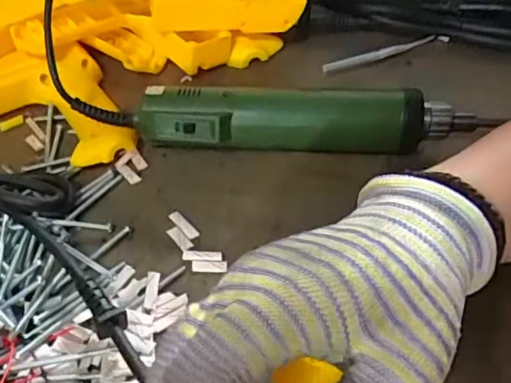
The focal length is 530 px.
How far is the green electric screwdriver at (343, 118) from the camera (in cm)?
35.5
